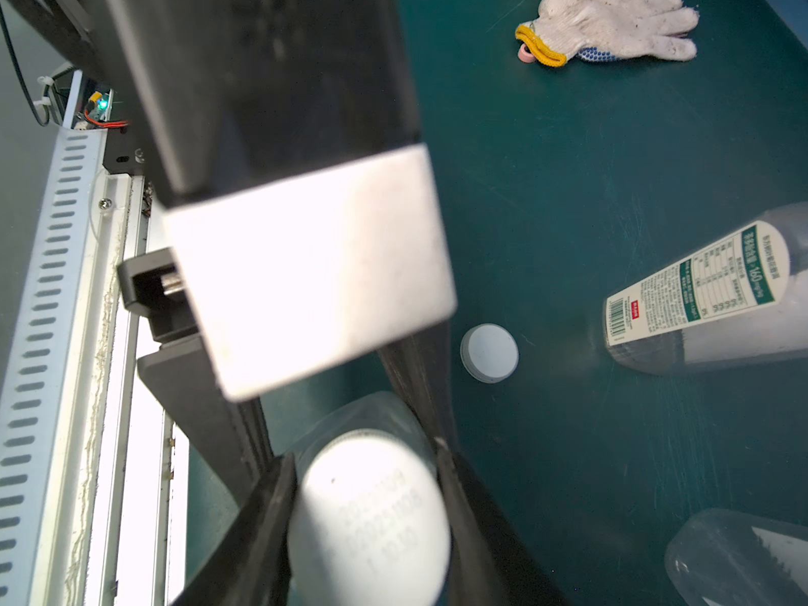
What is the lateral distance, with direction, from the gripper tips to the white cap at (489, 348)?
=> 3.9 in to the right
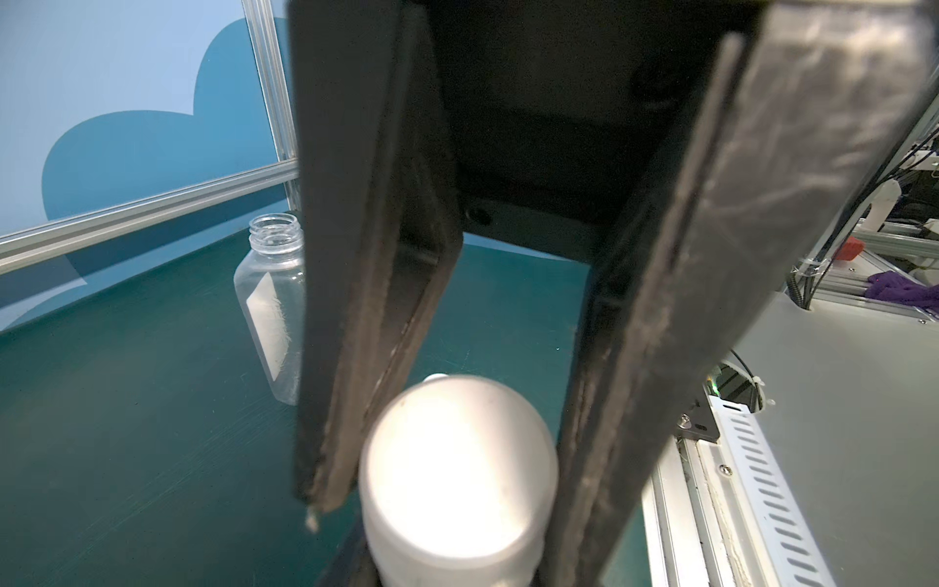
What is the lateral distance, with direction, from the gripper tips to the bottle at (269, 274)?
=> 5.7 in to the left
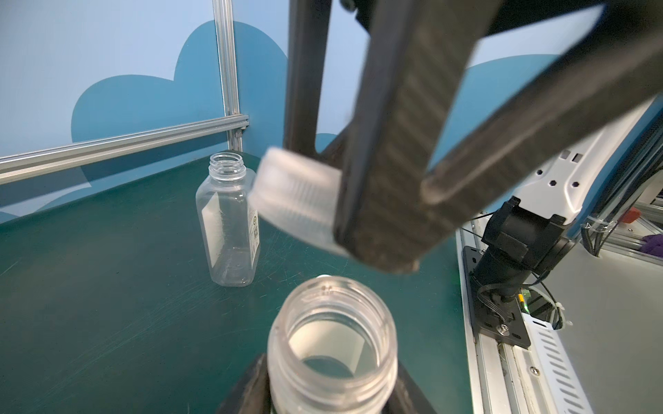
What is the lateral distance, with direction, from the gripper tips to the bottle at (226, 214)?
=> 4.4 in to the left
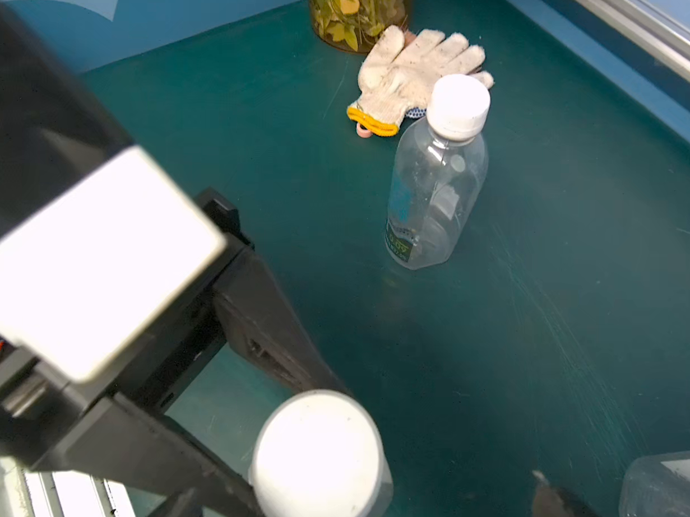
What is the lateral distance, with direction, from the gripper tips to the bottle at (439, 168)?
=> 2.1 in to the right
